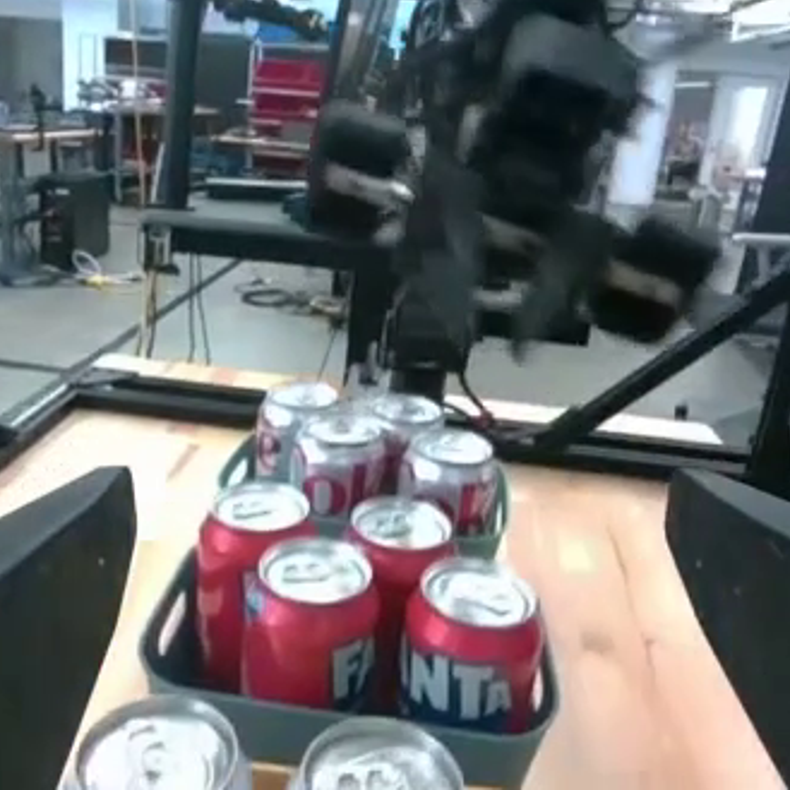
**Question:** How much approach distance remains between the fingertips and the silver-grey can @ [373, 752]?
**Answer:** about 4 inches

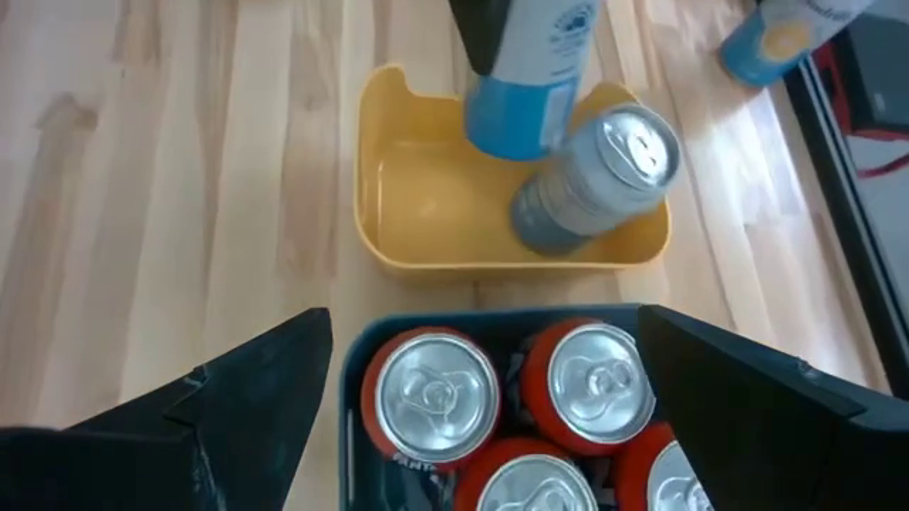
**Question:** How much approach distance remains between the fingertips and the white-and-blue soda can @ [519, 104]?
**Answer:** about 6 inches

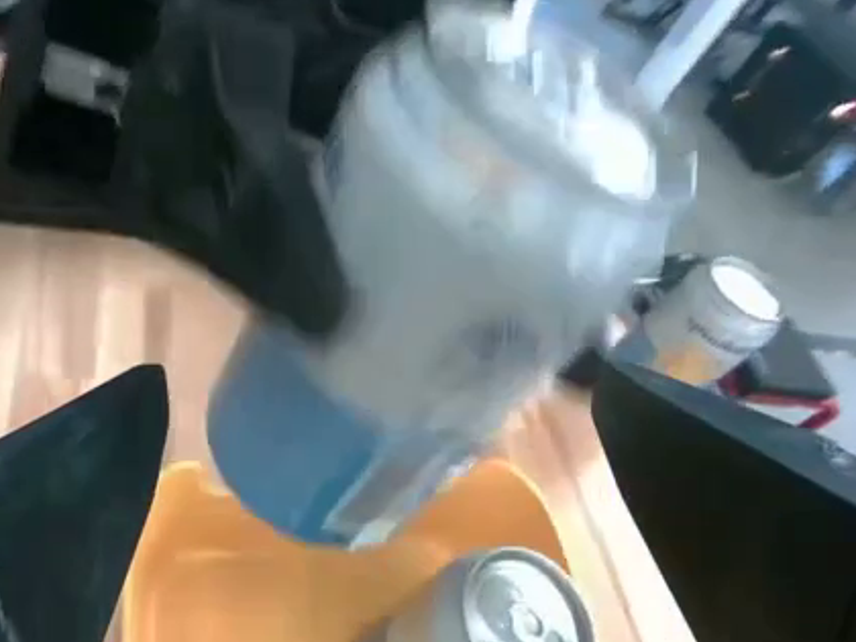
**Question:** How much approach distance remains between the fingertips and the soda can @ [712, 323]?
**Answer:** about 12 inches

